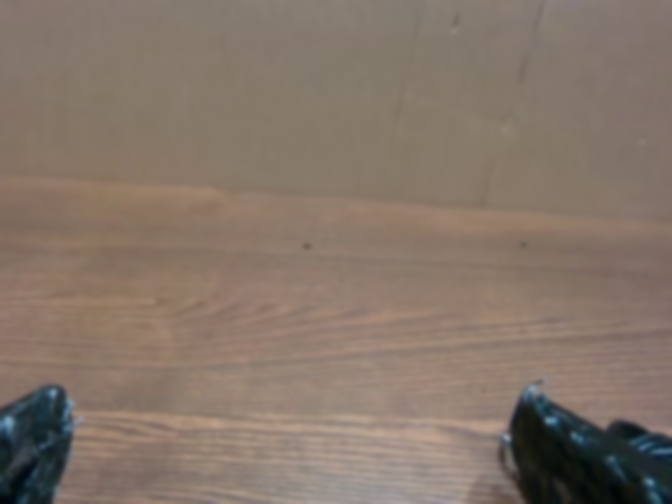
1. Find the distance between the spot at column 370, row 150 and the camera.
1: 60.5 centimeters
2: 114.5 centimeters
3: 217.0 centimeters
1
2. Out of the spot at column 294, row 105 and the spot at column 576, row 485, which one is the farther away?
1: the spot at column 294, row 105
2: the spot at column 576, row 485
1
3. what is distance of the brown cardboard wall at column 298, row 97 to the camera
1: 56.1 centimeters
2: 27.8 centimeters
1
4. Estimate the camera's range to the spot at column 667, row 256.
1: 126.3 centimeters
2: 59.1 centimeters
2
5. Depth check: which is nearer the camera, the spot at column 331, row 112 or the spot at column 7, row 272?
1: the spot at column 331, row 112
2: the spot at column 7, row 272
2
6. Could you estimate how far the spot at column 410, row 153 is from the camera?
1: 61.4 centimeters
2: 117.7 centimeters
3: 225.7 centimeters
1
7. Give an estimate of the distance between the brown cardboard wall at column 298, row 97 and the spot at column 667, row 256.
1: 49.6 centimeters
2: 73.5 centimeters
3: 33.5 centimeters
1
